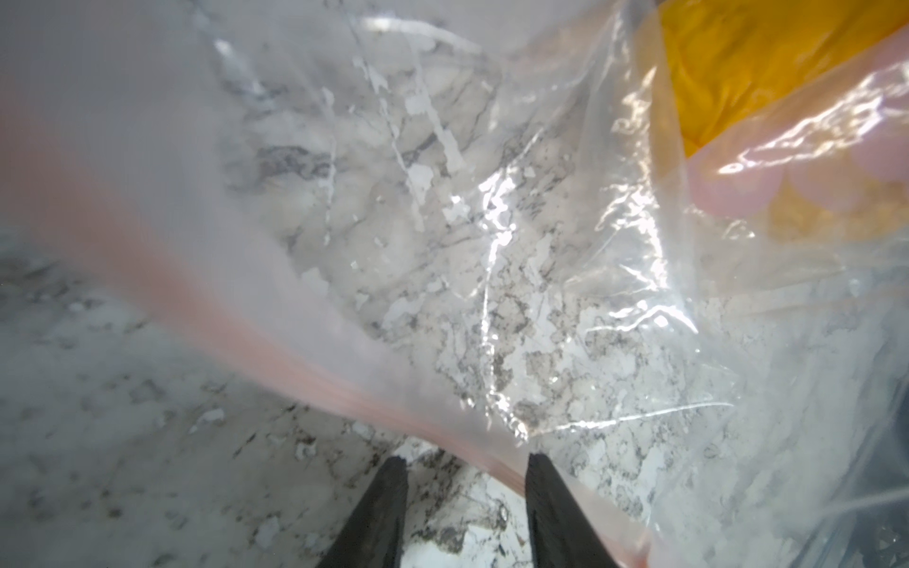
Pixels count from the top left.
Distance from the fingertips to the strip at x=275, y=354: six centimetres.
